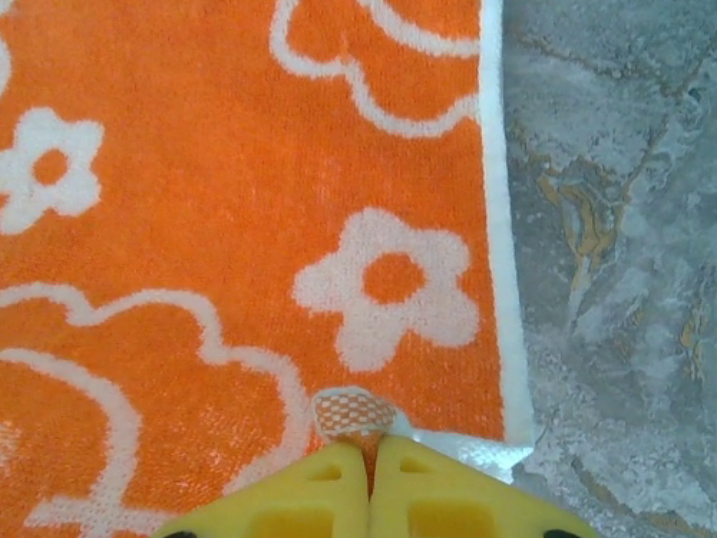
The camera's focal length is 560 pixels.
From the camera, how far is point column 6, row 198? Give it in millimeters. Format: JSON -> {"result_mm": 194}
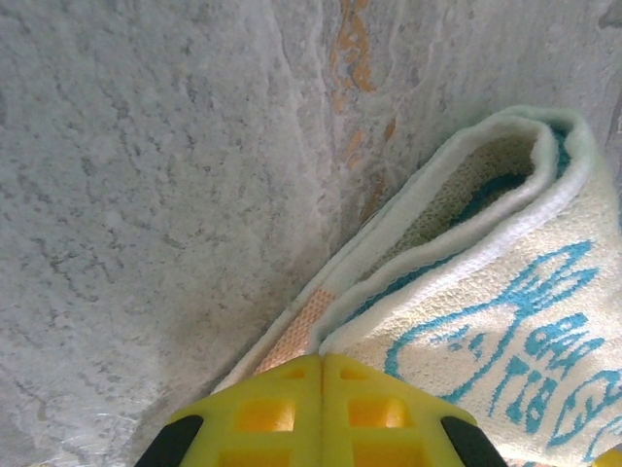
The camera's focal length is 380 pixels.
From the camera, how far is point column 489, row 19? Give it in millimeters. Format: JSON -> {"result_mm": 81}
